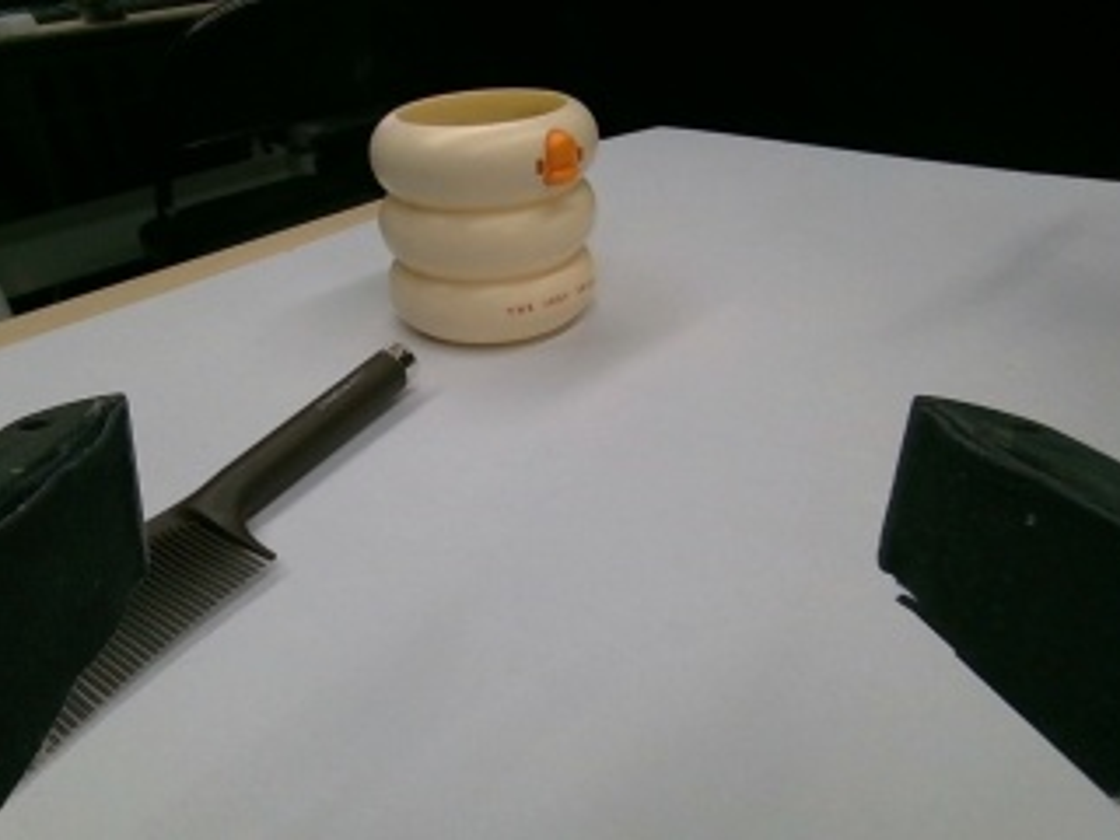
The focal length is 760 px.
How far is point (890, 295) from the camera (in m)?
0.37
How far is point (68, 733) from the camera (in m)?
0.20
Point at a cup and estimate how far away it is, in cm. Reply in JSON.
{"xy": [481, 152], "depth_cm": 30.7}
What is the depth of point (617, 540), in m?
0.24
